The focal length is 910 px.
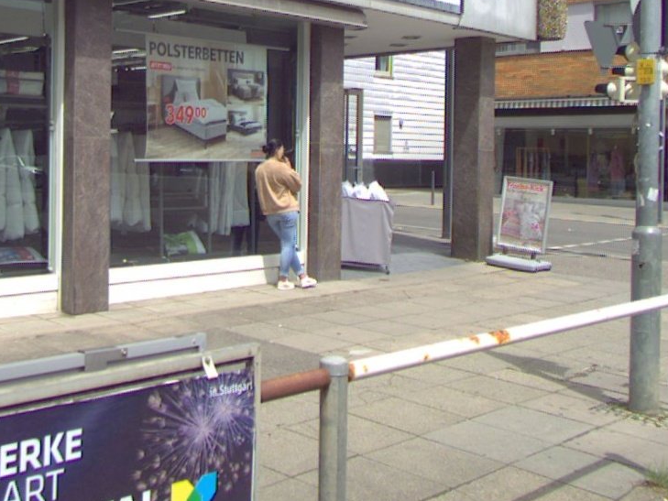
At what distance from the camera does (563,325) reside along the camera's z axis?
839 cm

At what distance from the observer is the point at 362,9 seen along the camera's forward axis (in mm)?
9854

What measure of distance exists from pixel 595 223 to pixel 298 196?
1328cm

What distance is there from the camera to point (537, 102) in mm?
29180

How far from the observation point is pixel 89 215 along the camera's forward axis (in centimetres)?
749

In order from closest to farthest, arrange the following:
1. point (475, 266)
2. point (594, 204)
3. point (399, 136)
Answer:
point (475, 266), point (594, 204), point (399, 136)

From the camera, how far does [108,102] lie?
8744 mm

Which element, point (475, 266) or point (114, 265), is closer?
point (114, 265)

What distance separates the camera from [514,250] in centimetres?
1256

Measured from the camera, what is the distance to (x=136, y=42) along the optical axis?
30.2ft

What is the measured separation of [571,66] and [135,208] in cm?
2152

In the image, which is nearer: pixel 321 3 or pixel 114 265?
pixel 114 265

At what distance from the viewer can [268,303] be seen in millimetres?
8334

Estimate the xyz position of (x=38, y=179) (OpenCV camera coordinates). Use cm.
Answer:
(-283, -65, 845)

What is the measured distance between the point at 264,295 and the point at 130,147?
2.07 metres

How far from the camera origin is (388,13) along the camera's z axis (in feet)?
35.3

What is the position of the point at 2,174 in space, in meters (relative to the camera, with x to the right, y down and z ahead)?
(-3.07, -0.66, 8.09)

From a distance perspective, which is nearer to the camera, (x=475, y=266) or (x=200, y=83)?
(x=200, y=83)

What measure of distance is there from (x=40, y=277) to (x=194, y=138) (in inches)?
87.9

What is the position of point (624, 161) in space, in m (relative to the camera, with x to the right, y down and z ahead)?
(8.68, -2.71, 30.19)

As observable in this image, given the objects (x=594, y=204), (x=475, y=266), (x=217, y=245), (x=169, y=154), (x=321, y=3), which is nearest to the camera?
(x=169, y=154)

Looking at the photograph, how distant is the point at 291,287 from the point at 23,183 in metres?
2.88

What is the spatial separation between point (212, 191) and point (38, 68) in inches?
104
